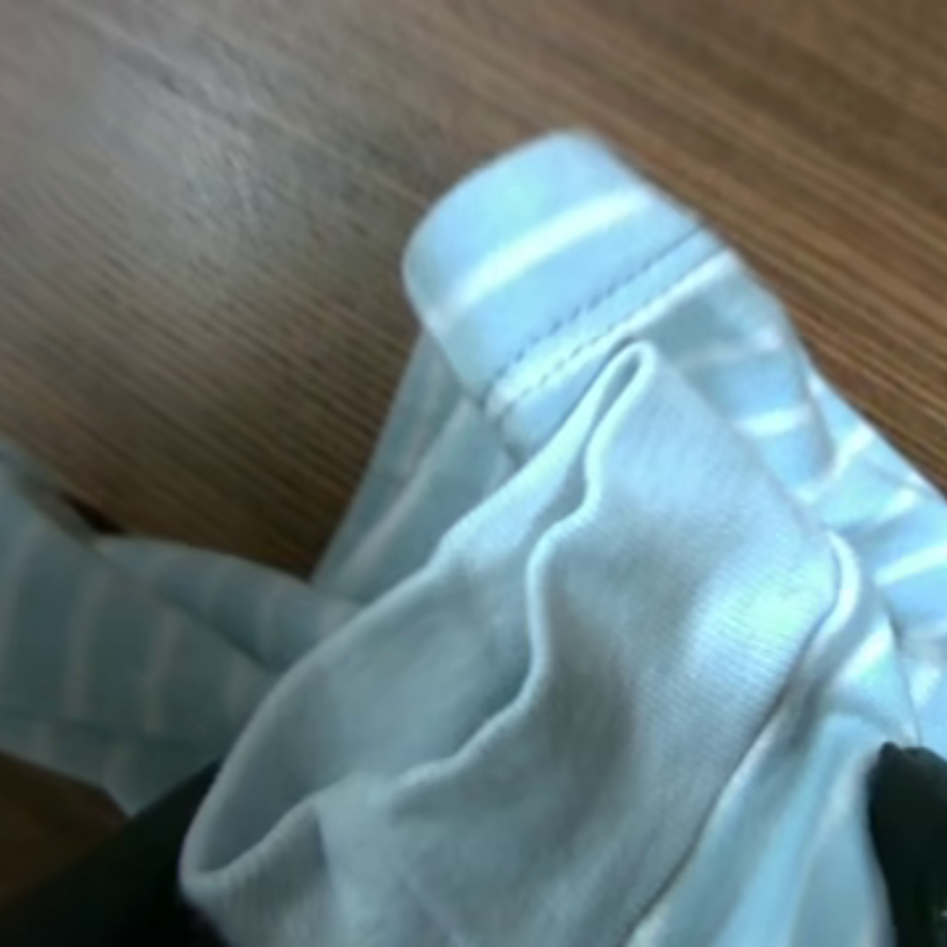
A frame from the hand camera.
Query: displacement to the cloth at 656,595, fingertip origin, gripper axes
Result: 0.6 centimetres right; 2.5 centimetres up; 0.1 centimetres back
